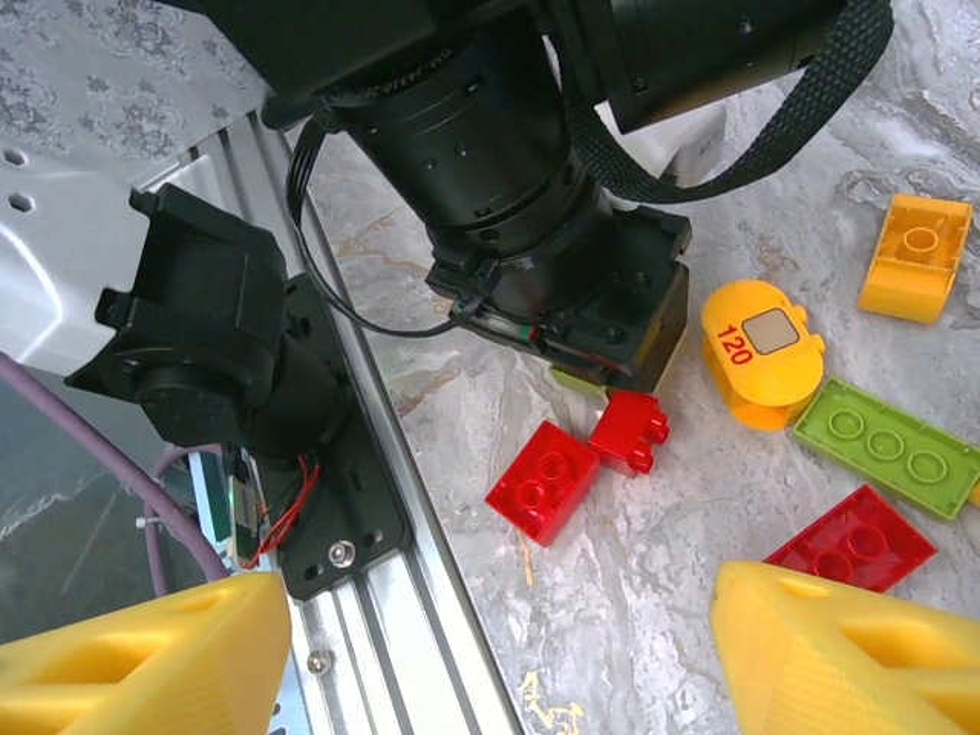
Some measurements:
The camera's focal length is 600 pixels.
How far above or below the gripper's pointing line is the orange brick at (914, 258) in the wrist camera image?
Up: 0.003 metres
how far to the flat green brick at (885, 447) from the fingertips
About 0.219 metres
In the direction the gripper is pointing, how far off is the orange brick at (914, 258)?
About 0.192 metres
Fingertips to the flat red brick at (849, 538): how far?
About 0.191 metres
